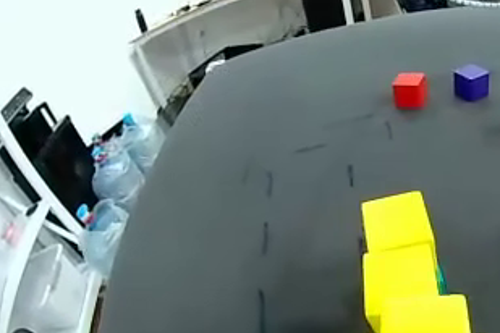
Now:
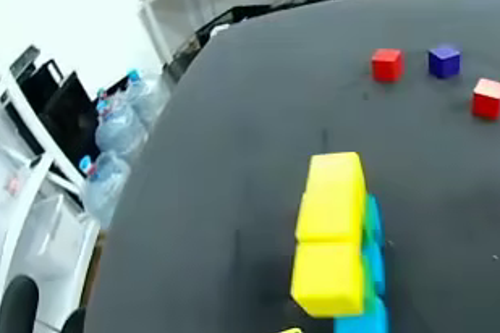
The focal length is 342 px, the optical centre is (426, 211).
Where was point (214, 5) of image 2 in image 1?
[205, 46]
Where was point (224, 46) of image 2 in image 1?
[227, 78]
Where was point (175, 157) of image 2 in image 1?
[179, 203]
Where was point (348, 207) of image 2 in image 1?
[426, 260]
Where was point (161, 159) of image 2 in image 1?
[162, 205]
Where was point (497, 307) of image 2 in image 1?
out of view
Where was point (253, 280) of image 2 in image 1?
out of view
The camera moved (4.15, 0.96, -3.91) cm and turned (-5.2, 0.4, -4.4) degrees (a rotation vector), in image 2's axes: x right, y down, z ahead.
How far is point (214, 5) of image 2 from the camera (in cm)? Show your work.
Same point in image 1: (205, 46)
Lens distortion: too large to triangulate
Estimated depth ≈ 230.4 cm
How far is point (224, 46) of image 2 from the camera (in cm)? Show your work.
Same point in image 1: (227, 78)
Lens distortion: too large to triangulate
Estimated depth ≈ 52.9 cm
